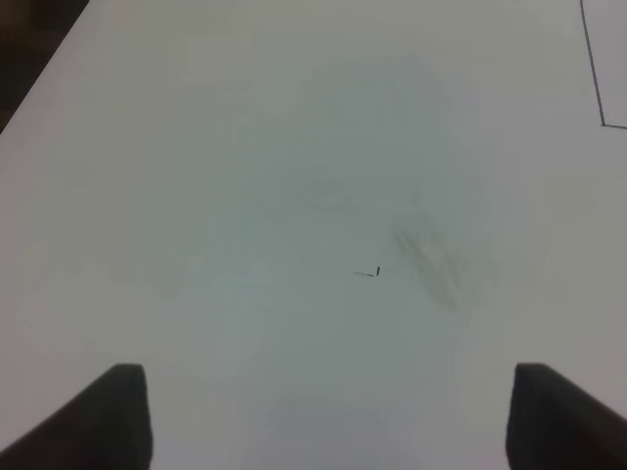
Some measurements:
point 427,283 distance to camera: 16.0 inches
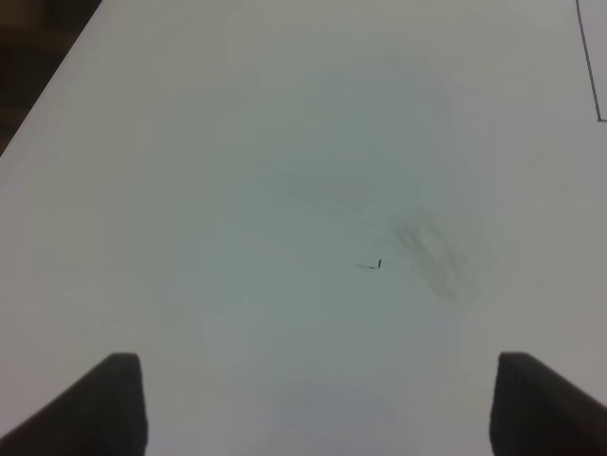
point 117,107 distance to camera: 19.2 inches
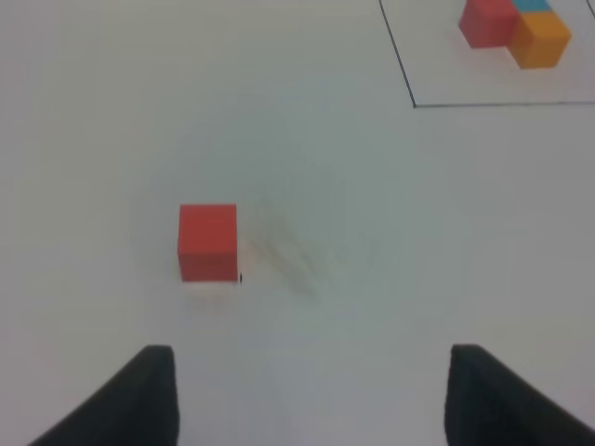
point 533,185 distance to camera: 19.2 inches
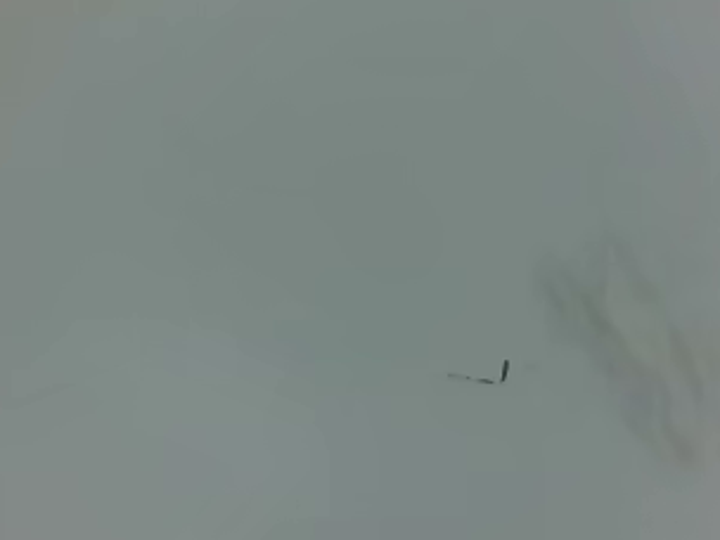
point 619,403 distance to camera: 16.1 inches
